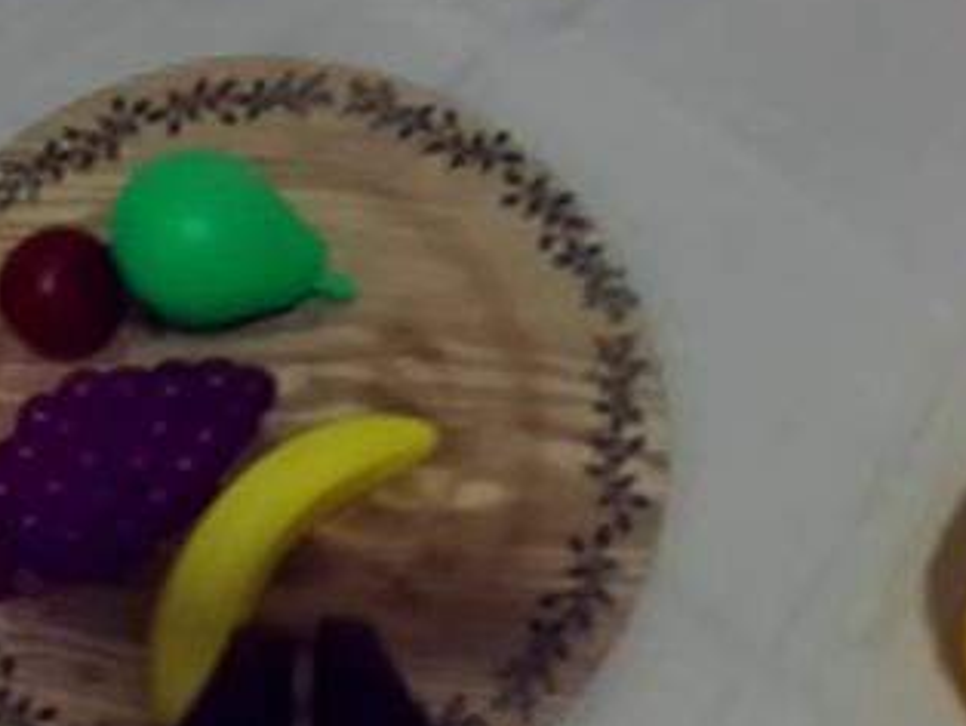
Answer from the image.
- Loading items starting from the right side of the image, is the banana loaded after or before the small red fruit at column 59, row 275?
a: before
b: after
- a: before
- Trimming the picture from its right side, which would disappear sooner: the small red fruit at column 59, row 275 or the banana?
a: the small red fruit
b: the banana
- b: the banana
